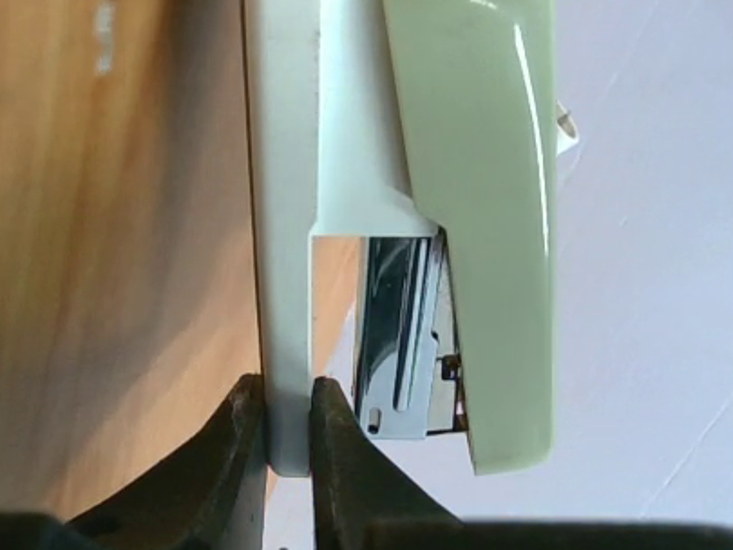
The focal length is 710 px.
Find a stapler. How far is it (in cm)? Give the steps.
Pixel: (408, 122)
Opposite edges: (252, 188), (553, 172)
Size in pixels = sqrt((553 - 252)^2 + (188 - 172)^2) = 301 px
Actual size ≈ 4.3 cm
Distance from the camera = focal length * actual size / size in pixels = 710 * 4.3 / 301 = 10.1 cm
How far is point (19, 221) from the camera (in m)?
0.086
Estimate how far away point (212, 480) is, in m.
0.088
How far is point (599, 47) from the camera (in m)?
0.381
